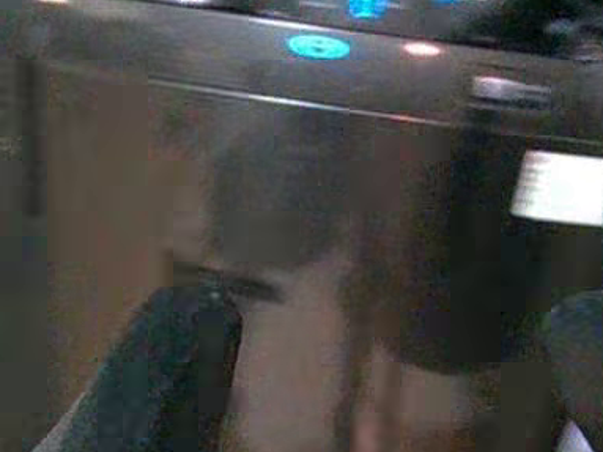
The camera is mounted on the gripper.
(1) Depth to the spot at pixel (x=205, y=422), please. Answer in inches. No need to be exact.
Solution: 3
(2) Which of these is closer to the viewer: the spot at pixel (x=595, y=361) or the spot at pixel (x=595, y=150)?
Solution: spot at pixel (x=595, y=361)
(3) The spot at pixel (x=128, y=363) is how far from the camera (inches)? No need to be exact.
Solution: 3
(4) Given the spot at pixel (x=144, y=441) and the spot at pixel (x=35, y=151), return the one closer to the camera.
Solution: spot at pixel (x=144, y=441)
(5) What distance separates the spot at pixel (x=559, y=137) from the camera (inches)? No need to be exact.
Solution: 15
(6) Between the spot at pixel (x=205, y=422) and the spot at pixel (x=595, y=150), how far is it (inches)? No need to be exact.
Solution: 14
